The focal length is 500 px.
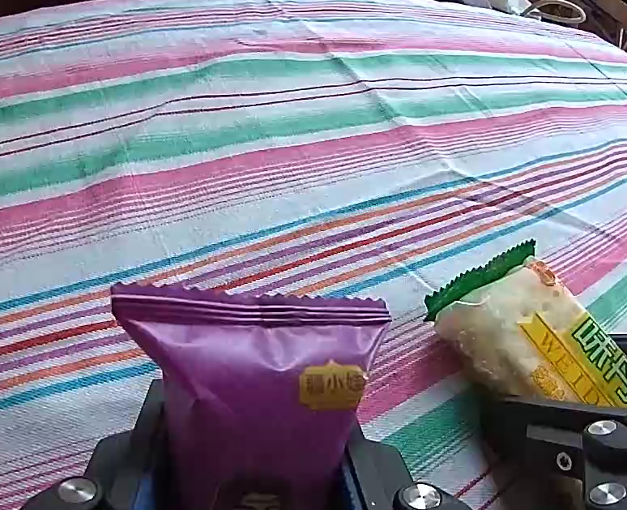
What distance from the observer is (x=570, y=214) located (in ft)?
0.748

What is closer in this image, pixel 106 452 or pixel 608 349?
pixel 106 452

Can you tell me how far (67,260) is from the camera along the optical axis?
0.448ft

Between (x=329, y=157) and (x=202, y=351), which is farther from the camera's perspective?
(x=329, y=157)

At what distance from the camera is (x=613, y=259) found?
215mm

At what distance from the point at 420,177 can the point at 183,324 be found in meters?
0.147

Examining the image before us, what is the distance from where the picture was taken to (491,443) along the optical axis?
0.441ft

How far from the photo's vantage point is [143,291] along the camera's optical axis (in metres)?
0.088

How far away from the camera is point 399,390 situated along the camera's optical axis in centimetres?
14.0

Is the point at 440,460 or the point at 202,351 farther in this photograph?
the point at 440,460

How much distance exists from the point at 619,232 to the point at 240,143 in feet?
0.660

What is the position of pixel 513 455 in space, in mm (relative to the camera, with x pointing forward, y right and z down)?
(129, 60, 57)

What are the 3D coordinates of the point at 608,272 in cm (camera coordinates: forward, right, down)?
(20.7, 14.1, 0.7)

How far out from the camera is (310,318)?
0.097m

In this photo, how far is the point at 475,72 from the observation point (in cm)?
30.6

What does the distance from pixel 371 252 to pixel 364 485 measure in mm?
100

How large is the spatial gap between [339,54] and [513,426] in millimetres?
218

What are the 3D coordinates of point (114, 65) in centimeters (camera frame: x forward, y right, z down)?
(21.1, -9.2, -9.2)

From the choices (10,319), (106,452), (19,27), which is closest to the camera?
(106,452)

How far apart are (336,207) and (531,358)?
0.088 metres

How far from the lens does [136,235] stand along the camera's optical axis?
0.150m

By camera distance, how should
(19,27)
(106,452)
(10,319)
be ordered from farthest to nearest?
(19,27) → (10,319) → (106,452)

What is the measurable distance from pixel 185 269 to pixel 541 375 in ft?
0.365
